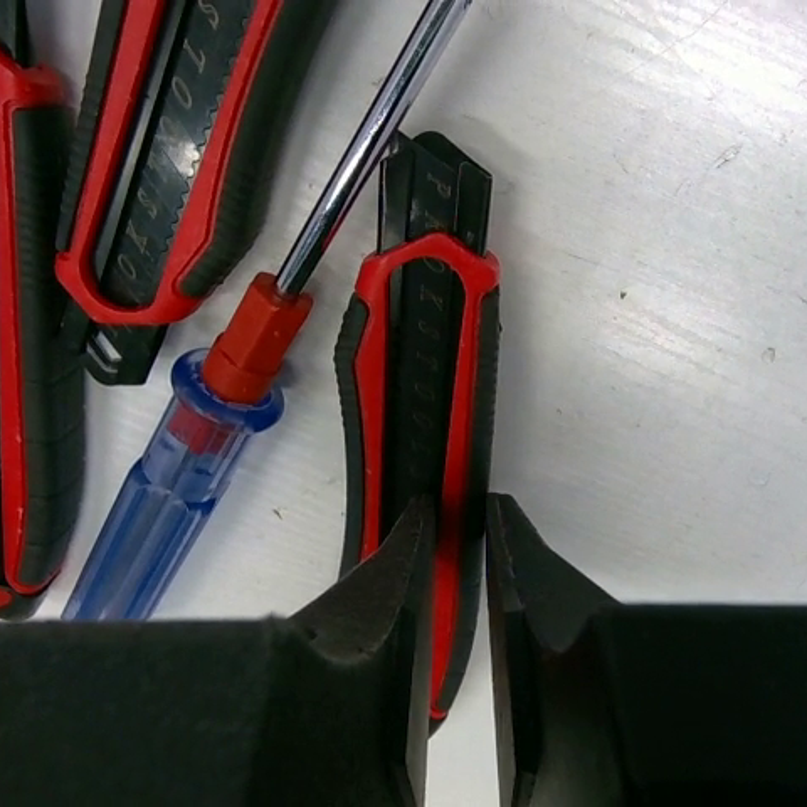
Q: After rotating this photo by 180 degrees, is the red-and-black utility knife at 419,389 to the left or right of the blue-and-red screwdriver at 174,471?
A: left
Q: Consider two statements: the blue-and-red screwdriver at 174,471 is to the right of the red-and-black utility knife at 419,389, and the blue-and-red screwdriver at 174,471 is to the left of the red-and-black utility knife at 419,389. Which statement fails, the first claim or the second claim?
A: the first claim
